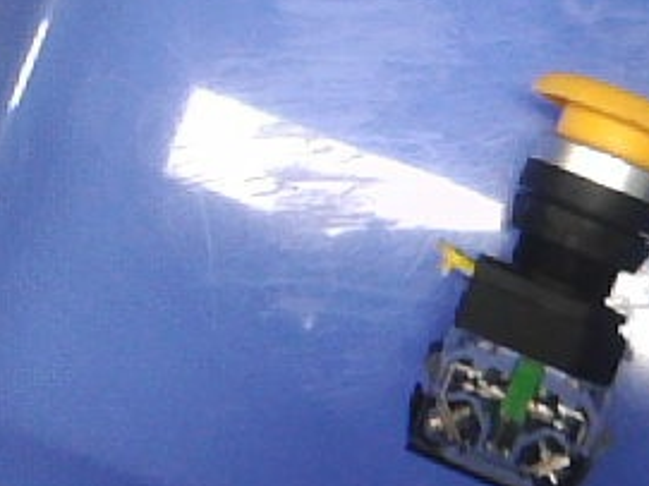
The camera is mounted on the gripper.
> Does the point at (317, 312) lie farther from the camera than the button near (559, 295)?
yes
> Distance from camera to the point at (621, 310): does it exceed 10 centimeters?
yes
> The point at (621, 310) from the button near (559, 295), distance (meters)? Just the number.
0.034
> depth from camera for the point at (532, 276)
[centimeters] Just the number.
21.7
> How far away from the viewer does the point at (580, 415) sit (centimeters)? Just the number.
21.5
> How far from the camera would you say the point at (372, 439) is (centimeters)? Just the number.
24.6
